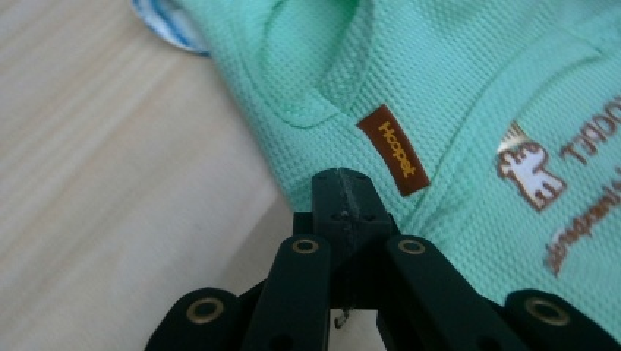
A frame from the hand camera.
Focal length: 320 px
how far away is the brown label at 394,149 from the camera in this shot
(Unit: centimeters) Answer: 9.9 cm
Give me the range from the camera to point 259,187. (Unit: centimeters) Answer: 11.7 cm
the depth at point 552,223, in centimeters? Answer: 11.6 cm
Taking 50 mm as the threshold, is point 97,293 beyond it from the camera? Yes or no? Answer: yes
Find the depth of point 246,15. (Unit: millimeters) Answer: 124 mm
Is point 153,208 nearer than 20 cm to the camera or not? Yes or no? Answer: yes
